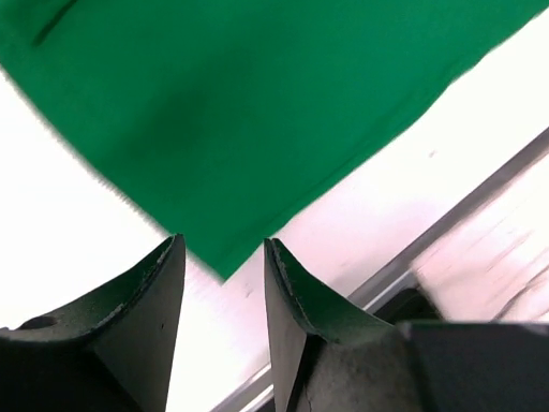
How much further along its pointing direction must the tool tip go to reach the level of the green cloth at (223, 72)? That'd be 0.098 m.
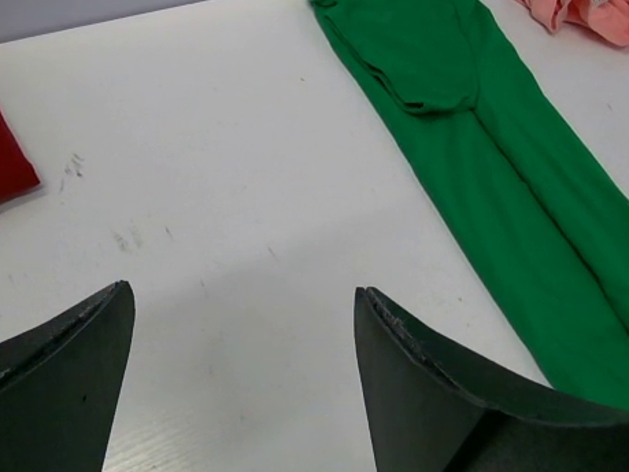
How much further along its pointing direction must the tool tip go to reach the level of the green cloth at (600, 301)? That'd be 0.165 m.
